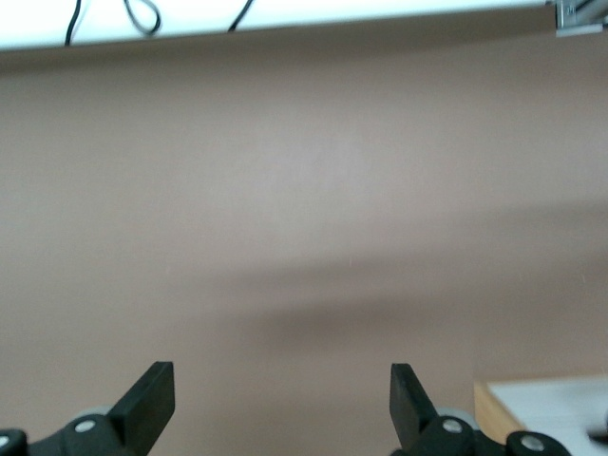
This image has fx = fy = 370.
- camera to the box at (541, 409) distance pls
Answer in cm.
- About 47.8 centimeters from the camera.
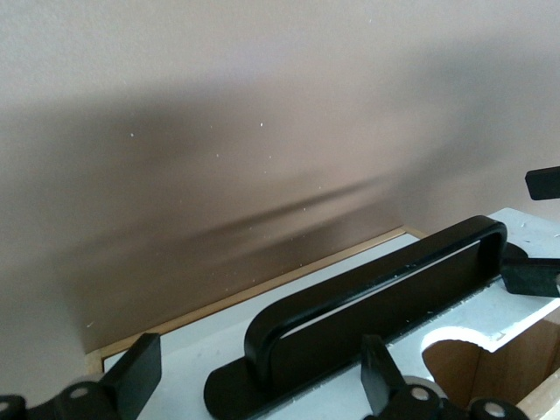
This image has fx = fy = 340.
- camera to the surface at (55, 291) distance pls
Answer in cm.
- About 24.0 centimeters from the camera.
